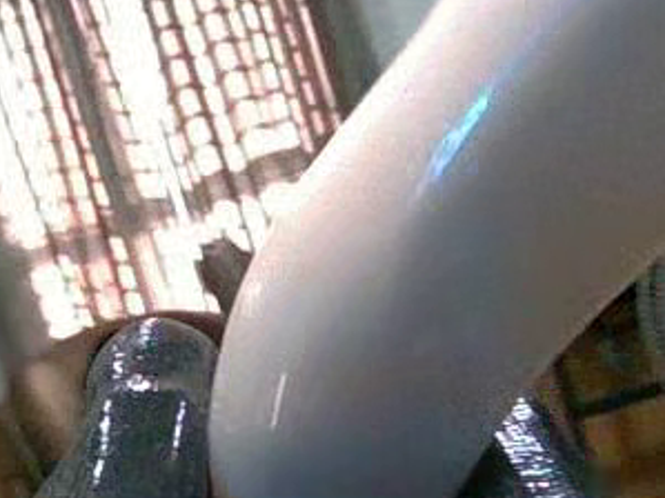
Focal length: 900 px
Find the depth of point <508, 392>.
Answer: From the viewpoint of this photo, point <508, 392> is 6.4 centimeters away.
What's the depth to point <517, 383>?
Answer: Relative to the camera, point <517, 383> sits at a depth of 6.5 centimeters.
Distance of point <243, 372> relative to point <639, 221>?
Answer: Point <243, 372> lies at a distance from point <639, 221> of about 2.9 centimeters.
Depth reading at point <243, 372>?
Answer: From where the picture was taken, point <243, 372> is about 6.6 centimeters away.
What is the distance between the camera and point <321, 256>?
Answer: Point <321, 256> lies at roughly 6.2 centimeters from the camera.
